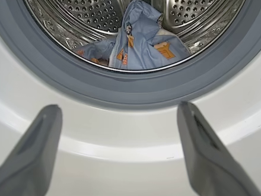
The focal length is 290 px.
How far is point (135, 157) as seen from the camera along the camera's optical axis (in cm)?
40.3

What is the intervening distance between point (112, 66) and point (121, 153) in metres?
0.130

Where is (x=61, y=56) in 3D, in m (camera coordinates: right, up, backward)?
(-0.086, 0.051, -0.357)

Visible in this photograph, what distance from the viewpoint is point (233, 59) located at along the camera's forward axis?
0.319 meters

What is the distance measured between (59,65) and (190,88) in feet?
0.518

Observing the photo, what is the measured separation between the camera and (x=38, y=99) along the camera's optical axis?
1.172ft

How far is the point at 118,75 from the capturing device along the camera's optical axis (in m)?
0.390

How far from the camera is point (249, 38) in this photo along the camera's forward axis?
30.5 centimetres

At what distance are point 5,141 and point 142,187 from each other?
0.199 m

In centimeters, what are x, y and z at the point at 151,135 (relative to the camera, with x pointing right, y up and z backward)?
(2.7, -4.8, -39.4)

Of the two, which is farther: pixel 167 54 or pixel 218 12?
pixel 218 12

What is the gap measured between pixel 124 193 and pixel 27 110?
18.8cm

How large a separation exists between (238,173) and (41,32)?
1.038 feet

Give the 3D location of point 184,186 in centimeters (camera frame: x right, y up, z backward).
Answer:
(7.6, -12.5, -43.3)

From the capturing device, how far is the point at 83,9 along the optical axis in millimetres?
584

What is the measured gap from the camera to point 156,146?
15.85 inches

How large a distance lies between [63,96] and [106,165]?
11.6 cm

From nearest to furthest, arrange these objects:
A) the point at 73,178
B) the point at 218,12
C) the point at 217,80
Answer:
1. the point at 217,80
2. the point at 73,178
3. the point at 218,12

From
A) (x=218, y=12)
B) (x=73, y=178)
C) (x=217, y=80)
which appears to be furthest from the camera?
(x=218, y=12)

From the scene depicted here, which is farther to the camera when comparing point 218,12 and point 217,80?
point 218,12

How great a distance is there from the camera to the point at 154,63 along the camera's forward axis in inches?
17.68

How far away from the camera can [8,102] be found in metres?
0.358
